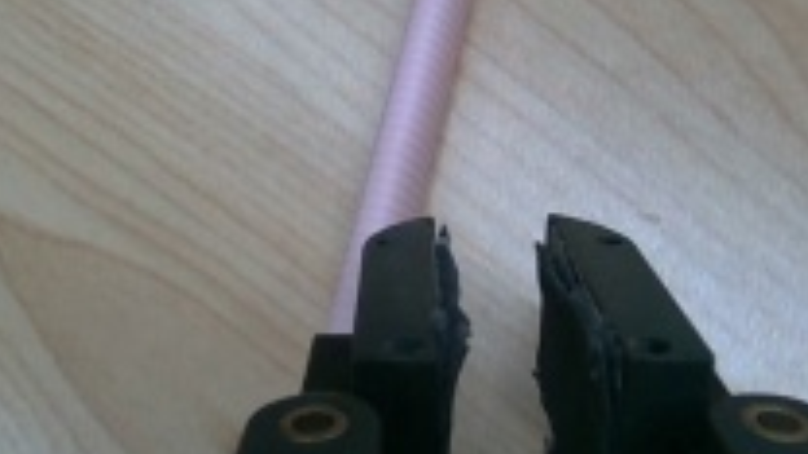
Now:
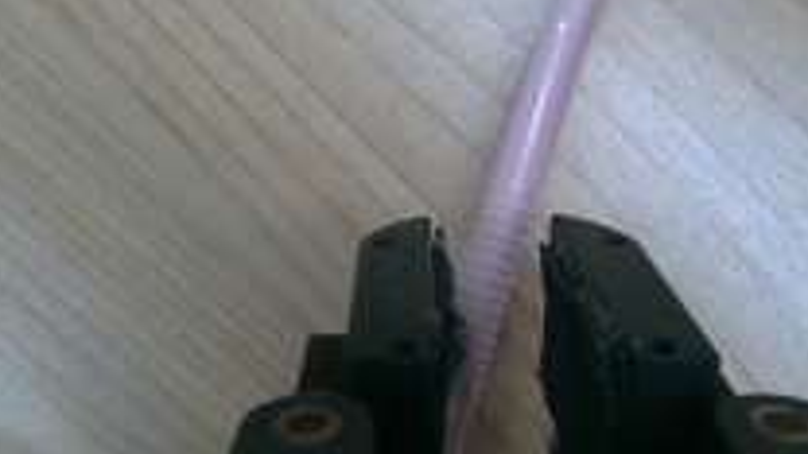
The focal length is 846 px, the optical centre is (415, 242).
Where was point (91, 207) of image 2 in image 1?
[94, 16]
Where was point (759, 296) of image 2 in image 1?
[687, 16]
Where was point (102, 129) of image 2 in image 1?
out of view
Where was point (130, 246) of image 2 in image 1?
[127, 43]
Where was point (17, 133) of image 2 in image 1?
out of view
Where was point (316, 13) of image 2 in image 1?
out of view
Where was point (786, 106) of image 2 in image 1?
out of view
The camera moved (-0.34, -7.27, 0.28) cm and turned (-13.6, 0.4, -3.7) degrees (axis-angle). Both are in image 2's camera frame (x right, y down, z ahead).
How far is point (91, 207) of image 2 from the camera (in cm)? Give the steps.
Same point in image 1: (94, 16)
Lens distortion: small
Without the rotation = (94, 16) rotated by (13.6, -0.4, 3.7) degrees = (77, -243)
Shift in y = -243 - 207 = -450 px
Pixels from centre = -243 - 242 = -485 px
Depth = (focal length * move down - pixels from centre * move ahead) / shift = (846 * (-7.27) - (-485) * 0.28) / (-450) = (-6150.42 - (-135.8)) / (-450) = -6014.62 / (-450) = 13.4 cm
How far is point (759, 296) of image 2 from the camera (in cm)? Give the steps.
Same point in image 1: (687, 16)
Lens distortion: small
Without the rotation = (687, 16) rotated by (13.6, -0.4, 3.7) degrees = (729, -197)
Shift in y = -197 - 296 = -493 px
Pixels from centre = -197 - 242 = -439 px
Depth = (focal length * move down - pixels from centre * move ahead) / shift = (846 * (-7.27) - (-439) * 0.28) / (-493) = (-6150.42 - (-122.92)) / (-493) = -6027.5 / (-493) = 12.2 cm
